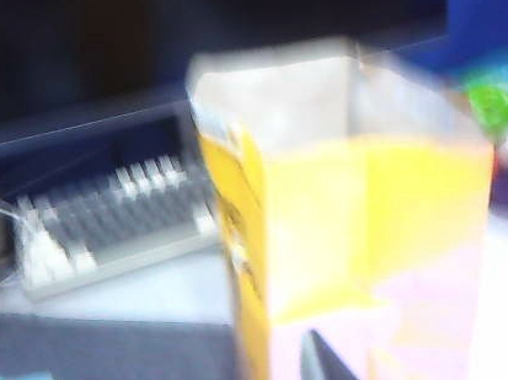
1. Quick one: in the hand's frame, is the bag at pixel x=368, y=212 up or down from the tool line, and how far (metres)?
0.075 m down.
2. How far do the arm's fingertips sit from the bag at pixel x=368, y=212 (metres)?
Around 0.170 m.
